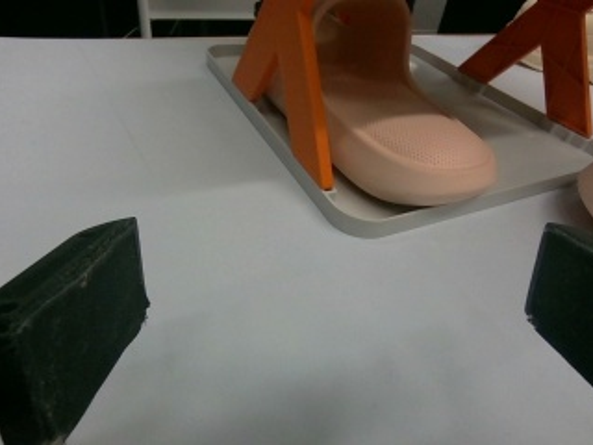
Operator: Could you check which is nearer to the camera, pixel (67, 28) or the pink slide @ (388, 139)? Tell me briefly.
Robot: Should be the pink slide @ (388, 139).
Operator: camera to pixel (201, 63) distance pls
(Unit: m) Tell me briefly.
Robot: Around 0.356 m.
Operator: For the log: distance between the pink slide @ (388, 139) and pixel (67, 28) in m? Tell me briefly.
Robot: Approximately 1.661 m.
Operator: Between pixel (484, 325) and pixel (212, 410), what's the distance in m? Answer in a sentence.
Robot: That's roughly 0.118 m.
